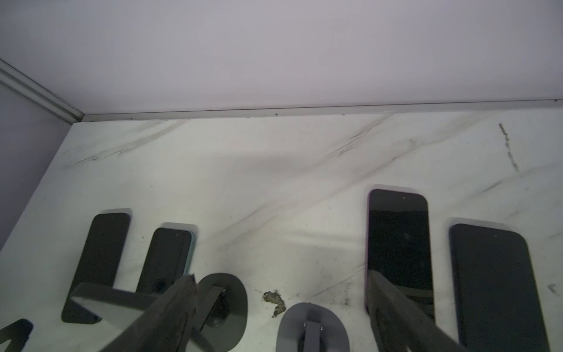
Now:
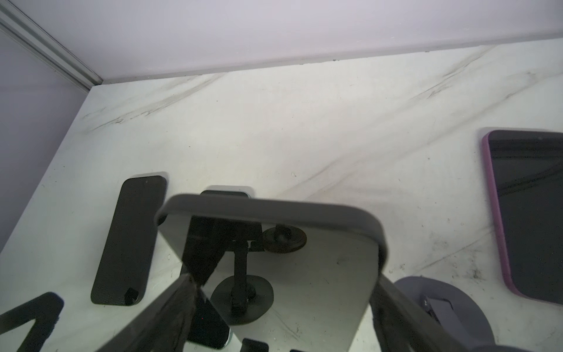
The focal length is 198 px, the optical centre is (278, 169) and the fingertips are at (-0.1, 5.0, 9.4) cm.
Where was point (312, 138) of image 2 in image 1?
[248, 185]
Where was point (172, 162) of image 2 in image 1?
[136, 200]
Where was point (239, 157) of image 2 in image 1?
[190, 199]
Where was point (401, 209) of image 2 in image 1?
[304, 248]
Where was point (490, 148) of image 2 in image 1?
[370, 203]
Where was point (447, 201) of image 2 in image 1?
[337, 243]
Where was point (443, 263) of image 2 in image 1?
[326, 292]
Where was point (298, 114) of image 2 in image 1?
[240, 163]
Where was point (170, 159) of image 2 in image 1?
[134, 197]
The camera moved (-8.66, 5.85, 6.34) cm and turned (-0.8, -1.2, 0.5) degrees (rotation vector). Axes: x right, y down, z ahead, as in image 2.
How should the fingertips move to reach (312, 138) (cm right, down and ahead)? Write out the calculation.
In image 1: (248, 185)
Lens distortion: small
Without the rotation = (248, 185) rotated by (0.8, 1.2, -0.5) degrees = (252, 182)
Parallax in x = 252 - 312 = -60 px
Pixels from centre = 252 - 278 = -26 px
Depth = (focal length * move right - pixels from centre * move ahead) / parallax = (198 * (-8.66) - (-26) * 6.34) / (-60) = (-1714.68 - (-164.84)) / (-60) = -1549.84 / (-60) = 25.8 cm
Right of the camera ~ 4.5 cm
Down from the camera ~ -3.8 cm
Offset = (right, down, depth) - fingertips = (4.5, -3.8, 25.8) - (-0.1, 5.0, 9.4) = (4.6, -8.8, 16.4) cm
Would closing now pinch that exact spot? no
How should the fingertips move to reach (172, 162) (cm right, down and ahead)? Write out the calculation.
In image 1: (136, 200)
Lens distortion: small, but non-square pixels can throw off triangulation
Estimated depth ~ 29.6 cm
Right of the camera ~ -15.7 cm
Down from the camera ~ -1.0 cm
Offset = (right, down, depth) - fingertips = (-15.7, -1.0, 29.6) - (-0.1, 5.0, 9.4) = (-15.6, -6.0, 20.2) cm
Would closing now pinch that exact spot? no
